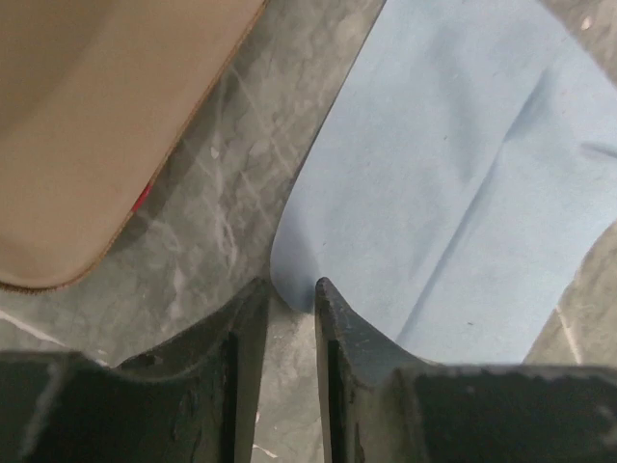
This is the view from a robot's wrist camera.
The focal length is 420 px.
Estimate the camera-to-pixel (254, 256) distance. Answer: Around 150 mm
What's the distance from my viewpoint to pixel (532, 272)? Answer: Around 181 mm
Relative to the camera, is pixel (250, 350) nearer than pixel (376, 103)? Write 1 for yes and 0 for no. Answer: 1
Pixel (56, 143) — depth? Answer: Around 125 mm
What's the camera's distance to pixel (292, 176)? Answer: Around 146 mm
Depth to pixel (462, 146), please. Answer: Around 158 mm
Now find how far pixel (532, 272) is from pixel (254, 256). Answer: Around 121 mm
